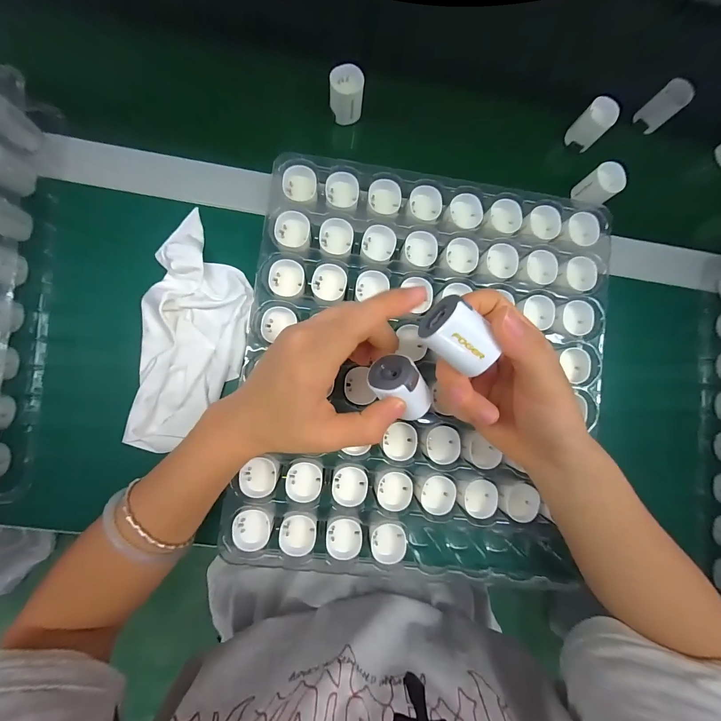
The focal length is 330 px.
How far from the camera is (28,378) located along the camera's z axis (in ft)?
0.907

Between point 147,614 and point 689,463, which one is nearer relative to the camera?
point 689,463

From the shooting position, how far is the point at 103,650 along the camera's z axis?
9.82 inches

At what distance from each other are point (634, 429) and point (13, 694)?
53.9 cm

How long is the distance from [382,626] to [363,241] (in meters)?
0.325

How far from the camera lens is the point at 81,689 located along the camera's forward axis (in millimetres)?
189

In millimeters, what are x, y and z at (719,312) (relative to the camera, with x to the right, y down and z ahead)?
(361, -48, 328)

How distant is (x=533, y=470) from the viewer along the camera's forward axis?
0.222 metres

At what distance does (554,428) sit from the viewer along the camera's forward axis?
0.184 m

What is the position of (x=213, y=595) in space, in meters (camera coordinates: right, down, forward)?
(-0.186, 0.297, 0.414)

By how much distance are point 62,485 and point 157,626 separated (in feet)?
2.798

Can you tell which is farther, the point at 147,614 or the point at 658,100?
the point at 147,614

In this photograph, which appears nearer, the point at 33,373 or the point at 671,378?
the point at 33,373

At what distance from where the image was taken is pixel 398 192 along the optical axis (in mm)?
280

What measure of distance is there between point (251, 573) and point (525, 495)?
32.7 centimetres

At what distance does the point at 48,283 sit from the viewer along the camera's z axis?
0.934 ft

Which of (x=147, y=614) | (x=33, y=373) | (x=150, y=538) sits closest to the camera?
(x=150, y=538)

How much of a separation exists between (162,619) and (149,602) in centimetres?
5.8

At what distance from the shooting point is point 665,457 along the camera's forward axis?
337 millimetres

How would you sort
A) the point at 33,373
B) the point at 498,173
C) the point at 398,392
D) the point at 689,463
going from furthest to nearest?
the point at 498,173 → the point at 689,463 → the point at 33,373 → the point at 398,392

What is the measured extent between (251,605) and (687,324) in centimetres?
55.9

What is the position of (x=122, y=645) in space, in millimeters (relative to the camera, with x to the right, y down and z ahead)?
(-596, 715, 820)

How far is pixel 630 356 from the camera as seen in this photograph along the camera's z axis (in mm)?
370
